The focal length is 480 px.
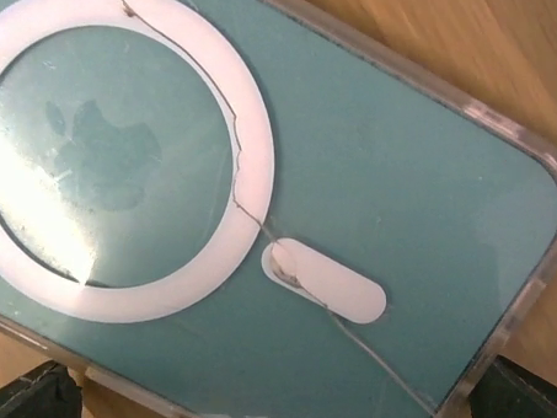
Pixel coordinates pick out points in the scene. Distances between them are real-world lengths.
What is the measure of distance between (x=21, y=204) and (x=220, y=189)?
0.038 metres

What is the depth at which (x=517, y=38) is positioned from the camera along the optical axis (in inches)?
3.24

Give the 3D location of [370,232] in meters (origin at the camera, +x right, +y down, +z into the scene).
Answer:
(0.017, 0.004, 0.089)

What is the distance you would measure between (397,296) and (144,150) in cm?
5.4

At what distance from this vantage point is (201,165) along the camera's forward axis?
8.7 centimetres

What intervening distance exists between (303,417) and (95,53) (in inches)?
3.12

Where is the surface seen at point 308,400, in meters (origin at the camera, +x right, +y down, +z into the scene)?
(0.006, 0.038, 0.095)

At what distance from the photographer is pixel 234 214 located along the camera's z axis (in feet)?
0.289

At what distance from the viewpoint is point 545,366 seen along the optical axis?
0.093 metres

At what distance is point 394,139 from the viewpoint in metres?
0.086

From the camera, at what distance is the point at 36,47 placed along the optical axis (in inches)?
3.30

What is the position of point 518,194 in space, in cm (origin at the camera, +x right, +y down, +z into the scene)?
(4.3, -0.3, 8.7)

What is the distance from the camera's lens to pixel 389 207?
3.48 inches

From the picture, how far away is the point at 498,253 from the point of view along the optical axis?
0.293 feet

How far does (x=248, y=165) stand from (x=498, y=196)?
0.149ft

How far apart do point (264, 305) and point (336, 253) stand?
1.7 centimetres

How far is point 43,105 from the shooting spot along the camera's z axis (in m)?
0.086
